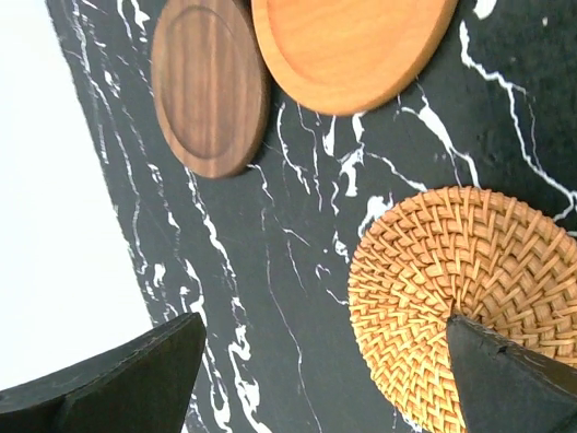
Aligning the TCP with the dark wood coaster seen at (211, 88) requires a shift to the left.
From the lens, the dark wood coaster seen at (211, 88) is about 20.4 centimetres away.
